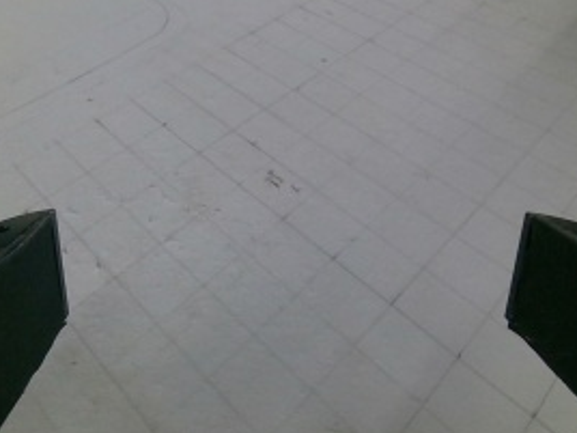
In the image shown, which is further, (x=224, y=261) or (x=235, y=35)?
(x=235, y=35)

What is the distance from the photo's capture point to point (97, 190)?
175mm

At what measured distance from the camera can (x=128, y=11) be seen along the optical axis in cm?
25.2

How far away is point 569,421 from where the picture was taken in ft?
0.465

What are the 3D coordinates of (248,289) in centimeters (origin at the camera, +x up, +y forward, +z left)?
(-2.4, 15.6, 1.4)

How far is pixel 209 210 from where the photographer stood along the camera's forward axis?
0.571ft

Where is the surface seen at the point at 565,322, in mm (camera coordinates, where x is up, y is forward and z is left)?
(-19, 88, -48)

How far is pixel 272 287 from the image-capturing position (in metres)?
0.157

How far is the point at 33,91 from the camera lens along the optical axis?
0.206m

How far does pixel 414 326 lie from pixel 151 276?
8.7 centimetres

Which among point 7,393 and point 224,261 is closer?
point 7,393

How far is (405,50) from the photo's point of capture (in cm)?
24.6

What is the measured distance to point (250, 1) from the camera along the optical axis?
0.872ft

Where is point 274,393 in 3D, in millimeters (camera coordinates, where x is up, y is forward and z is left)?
(-51, 137, 4)

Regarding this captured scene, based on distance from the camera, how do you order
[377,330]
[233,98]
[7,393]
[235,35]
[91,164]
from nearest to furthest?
[7,393] < [377,330] < [91,164] < [233,98] < [235,35]

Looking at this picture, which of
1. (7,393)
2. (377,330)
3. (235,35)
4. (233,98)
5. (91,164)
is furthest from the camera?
(235,35)

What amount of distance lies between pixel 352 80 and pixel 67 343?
6.64 inches

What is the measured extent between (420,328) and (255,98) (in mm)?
123

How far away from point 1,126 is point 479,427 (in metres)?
0.212

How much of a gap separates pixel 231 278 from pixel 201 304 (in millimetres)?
14

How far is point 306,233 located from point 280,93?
79 mm

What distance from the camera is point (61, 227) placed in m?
0.164

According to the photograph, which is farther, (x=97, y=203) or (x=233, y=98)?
(x=233, y=98)
